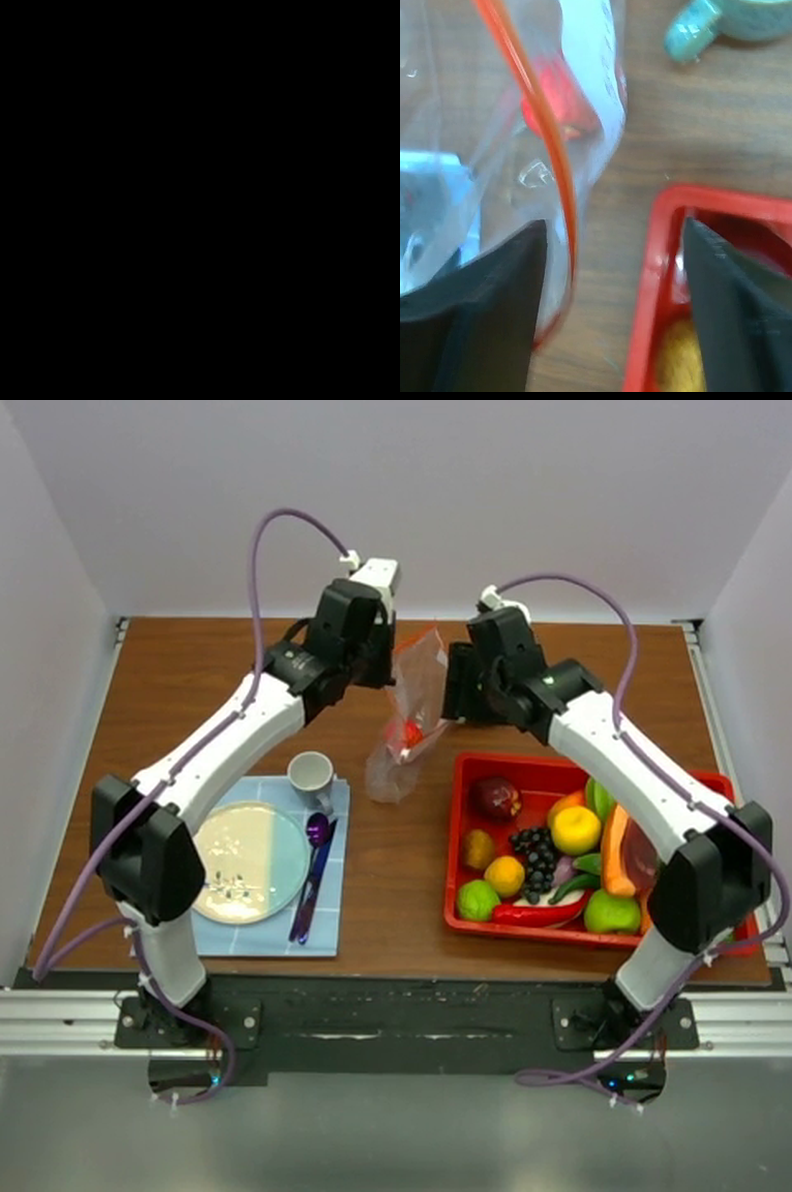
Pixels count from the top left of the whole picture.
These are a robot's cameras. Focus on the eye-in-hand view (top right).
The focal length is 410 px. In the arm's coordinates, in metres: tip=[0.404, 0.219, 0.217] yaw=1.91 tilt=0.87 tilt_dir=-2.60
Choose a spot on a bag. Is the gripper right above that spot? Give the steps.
Bag: at (415, 60)
Where the gripper would land: (658, 201)
Offset right in the picture ≈ -0.241 m
Offset up in the picture ≈ 0.123 m
Picture right, in the arm's axes = (cos(yaw), sin(yaw)) = (cos(1.91), sin(1.91)) = (-0.333, 0.943)
Picture up, in the arm's axes = (-sin(yaw), cos(yaw)) = (-0.943, -0.333)
Move = offset right · picture right + offset up · picture up = -0.241 · (-0.333, 0.943) + 0.123 · (-0.943, -0.333) = (-0.036, -0.268) m
Goal = tip + move = (0.404, 0.219) + (-0.036, -0.268) = (0.368, -0.049) m
Distance to move = √((-0.036)² + (-0.268)²) = 0.270 m
Lined up (within 0.02 m)? 0.270 ≥ 0.02, so no
